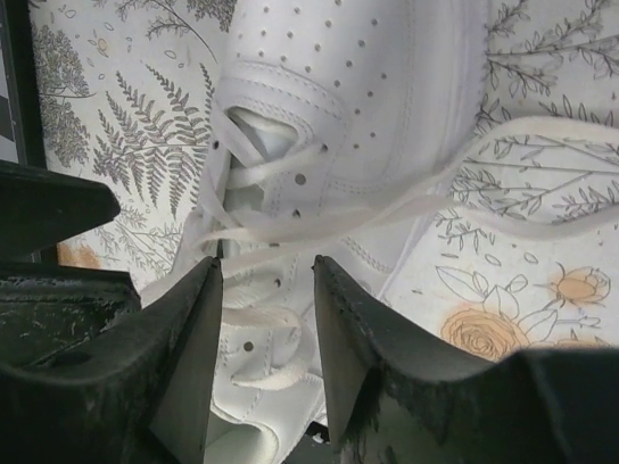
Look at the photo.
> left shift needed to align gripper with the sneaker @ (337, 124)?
Nope
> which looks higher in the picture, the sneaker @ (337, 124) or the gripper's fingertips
The sneaker @ (337, 124) is higher in the picture.
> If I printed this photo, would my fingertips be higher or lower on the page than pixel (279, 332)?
In the photo, the fingertips appear higher than pixel (279, 332).
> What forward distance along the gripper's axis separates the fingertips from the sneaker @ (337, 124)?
About 43 millimeters, forward only.
